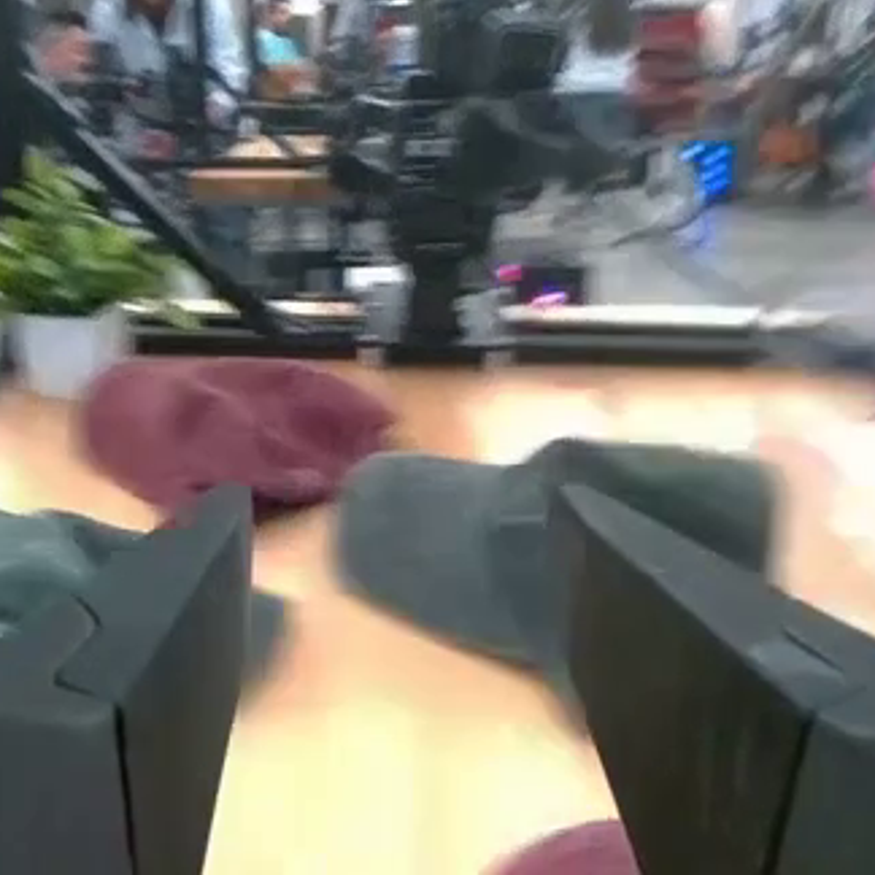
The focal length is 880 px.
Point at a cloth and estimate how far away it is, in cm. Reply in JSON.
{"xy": [263, 425], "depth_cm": 52.6}
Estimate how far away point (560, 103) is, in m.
0.582
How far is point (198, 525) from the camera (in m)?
0.090
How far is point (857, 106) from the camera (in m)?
3.953
